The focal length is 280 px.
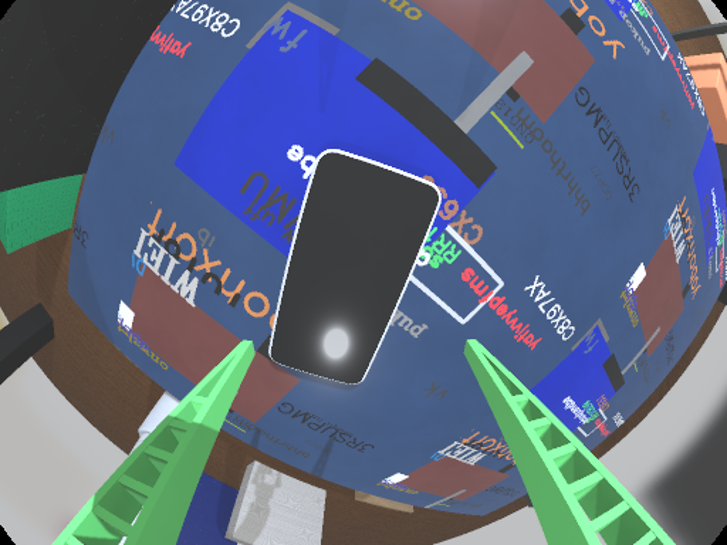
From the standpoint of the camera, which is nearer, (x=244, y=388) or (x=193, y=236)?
(x=193, y=236)

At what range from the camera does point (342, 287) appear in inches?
6.82

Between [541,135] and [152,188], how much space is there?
27.8 cm

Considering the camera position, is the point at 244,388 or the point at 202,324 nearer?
the point at 202,324

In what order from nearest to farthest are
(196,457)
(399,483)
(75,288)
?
1. (196,457)
2. (75,288)
3. (399,483)

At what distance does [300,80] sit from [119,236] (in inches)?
7.59

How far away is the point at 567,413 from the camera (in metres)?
0.244

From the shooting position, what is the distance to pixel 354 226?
6.27 inches

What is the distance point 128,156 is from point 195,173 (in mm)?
74

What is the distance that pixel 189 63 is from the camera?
0.405ft

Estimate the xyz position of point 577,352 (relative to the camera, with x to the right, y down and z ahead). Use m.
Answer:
(0.212, 0.080, 0.207)

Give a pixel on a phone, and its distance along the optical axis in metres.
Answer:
(350, 264), 0.168 metres

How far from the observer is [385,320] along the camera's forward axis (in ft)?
0.596

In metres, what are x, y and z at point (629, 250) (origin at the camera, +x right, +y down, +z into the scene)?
(0.245, -0.020, 0.168)

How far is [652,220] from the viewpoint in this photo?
0.156 meters

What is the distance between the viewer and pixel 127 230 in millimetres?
167

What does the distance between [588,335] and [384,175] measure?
0.243 m

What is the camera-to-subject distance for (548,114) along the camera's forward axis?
13.5 centimetres
